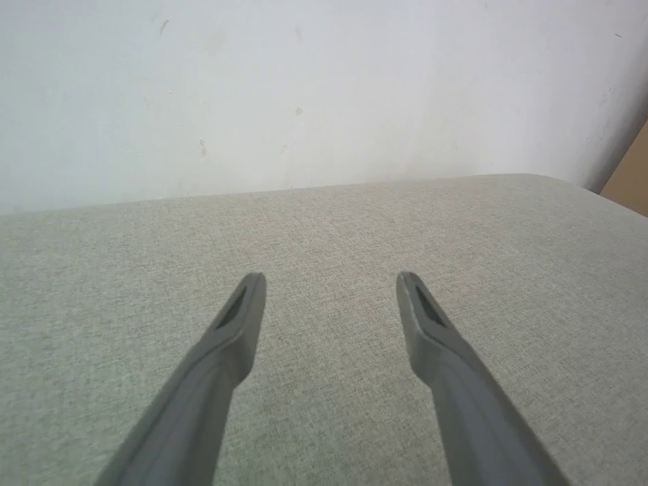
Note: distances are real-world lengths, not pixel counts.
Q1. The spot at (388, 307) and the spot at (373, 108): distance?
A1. The distance is about 39.0 cm.

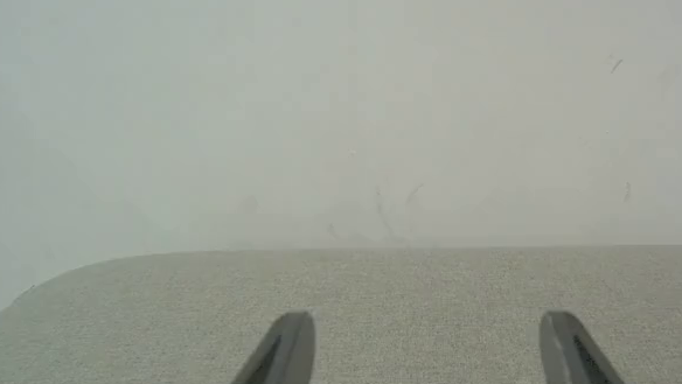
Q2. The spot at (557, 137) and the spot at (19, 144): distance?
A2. The distance is about 58.6 cm.

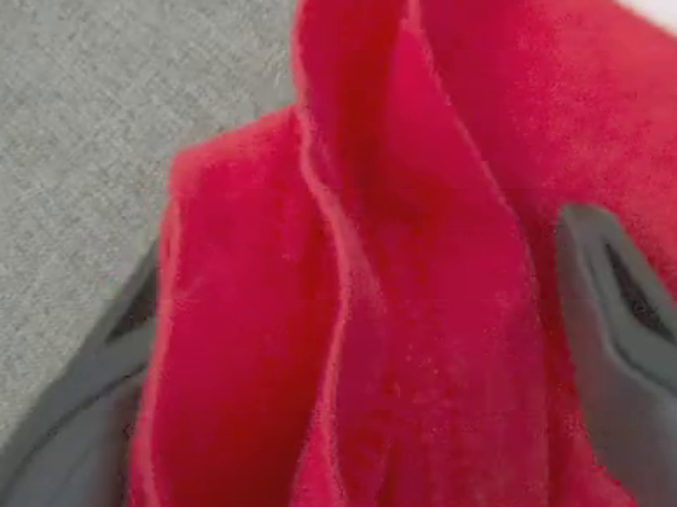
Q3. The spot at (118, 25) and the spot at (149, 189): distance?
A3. The distance is about 3.7 cm.

